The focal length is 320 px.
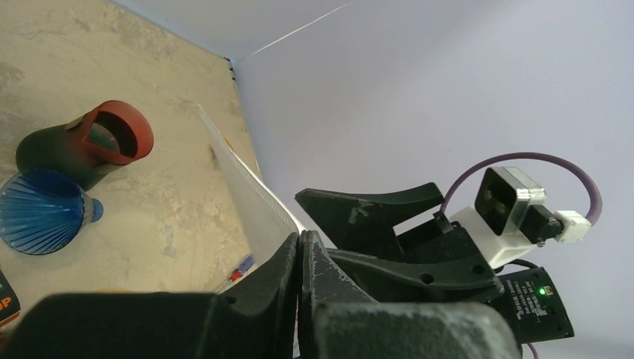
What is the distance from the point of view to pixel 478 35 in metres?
0.724

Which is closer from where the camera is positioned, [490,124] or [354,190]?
[490,124]

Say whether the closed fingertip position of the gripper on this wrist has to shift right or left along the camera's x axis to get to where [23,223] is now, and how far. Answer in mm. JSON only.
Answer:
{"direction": "left", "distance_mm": 323}

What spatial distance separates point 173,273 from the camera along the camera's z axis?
52.5 cm

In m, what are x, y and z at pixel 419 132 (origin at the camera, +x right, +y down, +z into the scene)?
(0.233, -0.121, 0.772)

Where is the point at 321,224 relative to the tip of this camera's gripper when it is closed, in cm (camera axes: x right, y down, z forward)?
(0.7, 1.0, 11.8)

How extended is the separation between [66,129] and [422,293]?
1.335 ft

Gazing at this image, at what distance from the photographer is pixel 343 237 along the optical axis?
269 mm

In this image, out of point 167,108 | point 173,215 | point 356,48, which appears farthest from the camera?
point 356,48

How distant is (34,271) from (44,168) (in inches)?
4.61

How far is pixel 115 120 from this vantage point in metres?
0.383

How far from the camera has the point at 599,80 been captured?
644 mm

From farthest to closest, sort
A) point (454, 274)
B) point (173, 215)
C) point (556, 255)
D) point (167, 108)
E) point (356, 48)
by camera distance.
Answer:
point (356, 48) > point (556, 255) > point (167, 108) > point (173, 215) > point (454, 274)

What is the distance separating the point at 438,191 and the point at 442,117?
55.0 cm

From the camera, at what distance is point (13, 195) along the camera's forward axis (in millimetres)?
347

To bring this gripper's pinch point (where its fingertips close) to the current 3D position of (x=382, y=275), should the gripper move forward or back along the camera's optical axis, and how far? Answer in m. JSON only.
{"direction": "forward", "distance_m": 0.047}

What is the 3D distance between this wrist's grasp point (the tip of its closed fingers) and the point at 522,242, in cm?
17.1

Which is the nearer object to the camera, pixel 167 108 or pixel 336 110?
pixel 167 108

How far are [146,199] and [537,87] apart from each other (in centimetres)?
80.0

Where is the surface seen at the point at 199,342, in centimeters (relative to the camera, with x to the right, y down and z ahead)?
(-1.2, 1.5, 3.1)

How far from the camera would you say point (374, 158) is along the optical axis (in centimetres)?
81.1

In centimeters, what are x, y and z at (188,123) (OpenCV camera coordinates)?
(-27.8, -12.1, 66.4)

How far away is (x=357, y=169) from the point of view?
0.827m

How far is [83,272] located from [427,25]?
0.823m

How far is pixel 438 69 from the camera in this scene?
0.756m

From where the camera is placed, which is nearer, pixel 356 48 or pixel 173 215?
pixel 173 215

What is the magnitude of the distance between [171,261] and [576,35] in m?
0.899
